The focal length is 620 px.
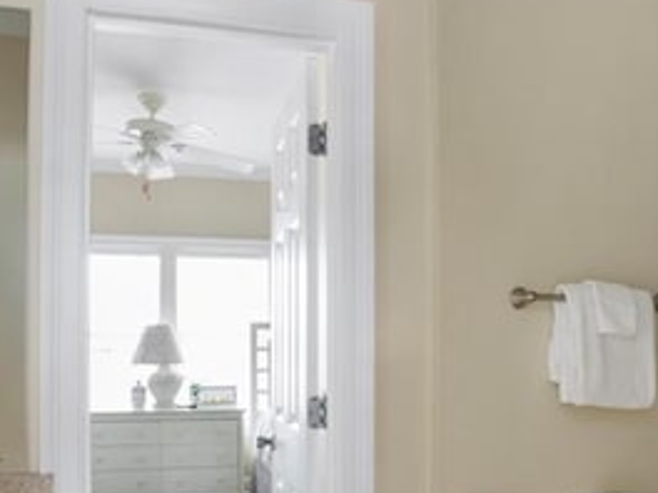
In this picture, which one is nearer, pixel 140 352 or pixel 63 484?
pixel 63 484

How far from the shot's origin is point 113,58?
114 inches

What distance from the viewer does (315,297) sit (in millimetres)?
1655

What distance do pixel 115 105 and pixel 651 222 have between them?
271 centimetres

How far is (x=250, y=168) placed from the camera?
471 cm

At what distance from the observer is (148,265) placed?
476 centimetres

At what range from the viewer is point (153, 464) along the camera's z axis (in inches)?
166

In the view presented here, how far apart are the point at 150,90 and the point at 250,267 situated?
2.00 meters

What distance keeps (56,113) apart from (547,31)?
1.27 m

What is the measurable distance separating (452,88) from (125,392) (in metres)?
3.78

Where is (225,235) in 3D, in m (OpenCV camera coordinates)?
(-0.82, -0.05, 4.91)

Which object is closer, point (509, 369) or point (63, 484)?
point (63, 484)

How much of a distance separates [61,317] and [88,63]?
1.98 ft

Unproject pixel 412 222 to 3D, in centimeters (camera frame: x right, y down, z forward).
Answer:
(21, -5, 163)

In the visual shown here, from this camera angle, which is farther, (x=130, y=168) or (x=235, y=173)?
(x=235, y=173)

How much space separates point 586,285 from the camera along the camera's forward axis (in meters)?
1.61

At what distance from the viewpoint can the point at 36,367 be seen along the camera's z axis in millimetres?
1401

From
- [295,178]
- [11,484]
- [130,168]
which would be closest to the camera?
[11,484]

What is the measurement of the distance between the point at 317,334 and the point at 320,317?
52 mm

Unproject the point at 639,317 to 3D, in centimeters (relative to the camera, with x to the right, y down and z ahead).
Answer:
(80, 20, 161)

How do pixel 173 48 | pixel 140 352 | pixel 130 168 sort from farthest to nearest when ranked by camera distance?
pixel 140 352, pixel 130 168, pixel 173 48

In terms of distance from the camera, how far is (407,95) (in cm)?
168

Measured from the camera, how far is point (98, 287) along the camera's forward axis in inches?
181
